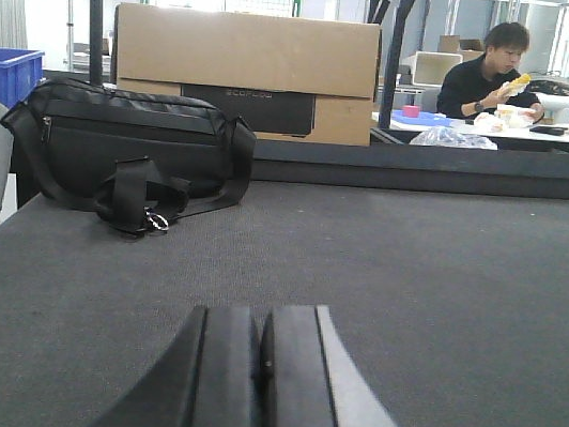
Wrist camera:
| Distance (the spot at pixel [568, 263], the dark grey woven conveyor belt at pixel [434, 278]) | 22 centimetres |
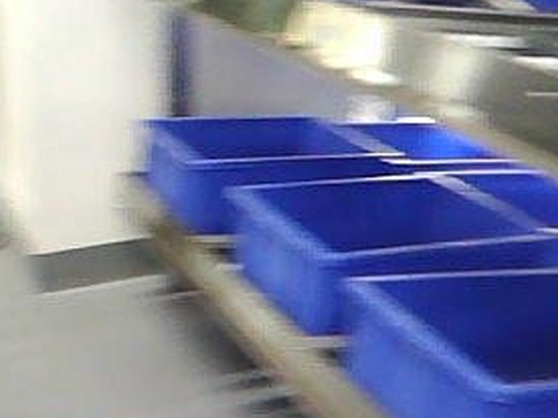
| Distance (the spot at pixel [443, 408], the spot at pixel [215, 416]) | 88 centimetres |
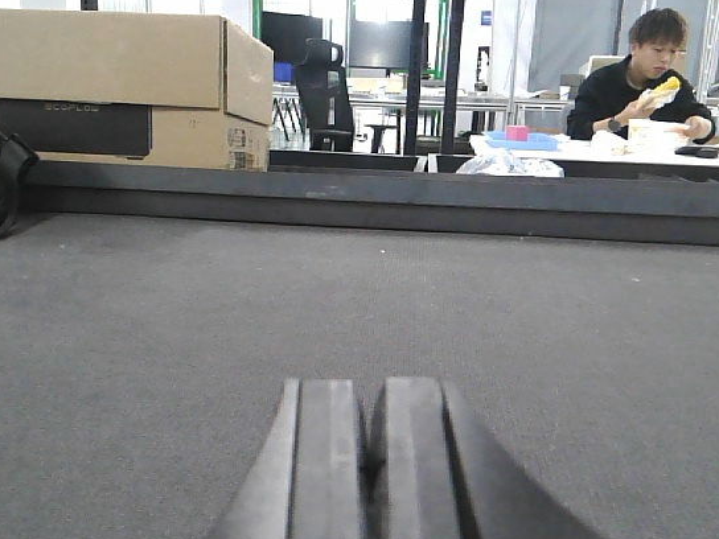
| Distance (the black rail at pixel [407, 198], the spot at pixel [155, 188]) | 38 centimetres |
